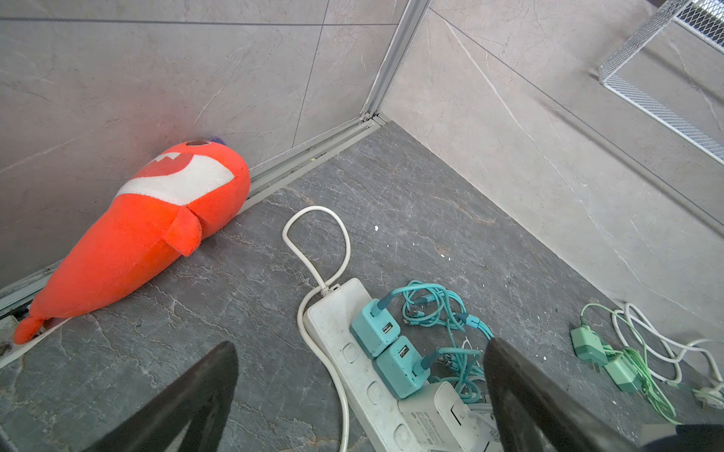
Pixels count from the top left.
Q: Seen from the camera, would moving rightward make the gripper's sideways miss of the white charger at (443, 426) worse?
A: no
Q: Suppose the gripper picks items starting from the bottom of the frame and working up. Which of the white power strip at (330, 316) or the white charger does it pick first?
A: the white charger
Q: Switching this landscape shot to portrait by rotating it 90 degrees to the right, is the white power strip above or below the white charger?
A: above
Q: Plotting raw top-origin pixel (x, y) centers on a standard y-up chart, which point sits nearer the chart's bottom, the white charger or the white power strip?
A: the white power strip
